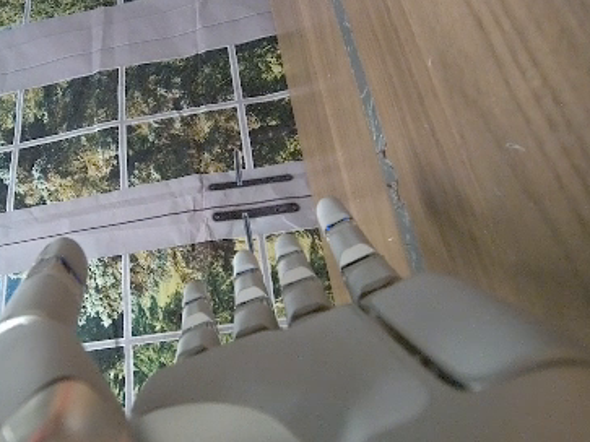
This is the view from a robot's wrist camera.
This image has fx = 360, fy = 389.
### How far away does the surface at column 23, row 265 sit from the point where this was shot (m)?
Close to 0.463 meters.

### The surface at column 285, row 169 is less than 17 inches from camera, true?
no

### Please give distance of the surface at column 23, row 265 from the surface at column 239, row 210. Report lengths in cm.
Approximately 34.0 centimeters.

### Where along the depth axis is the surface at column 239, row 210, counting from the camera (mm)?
It's roughly 527 millimeters from the lens.

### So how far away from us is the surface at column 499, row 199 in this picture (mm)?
Approximately 170 millimeters.

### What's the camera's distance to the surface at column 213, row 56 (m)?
About 0.627 meters from the camera.

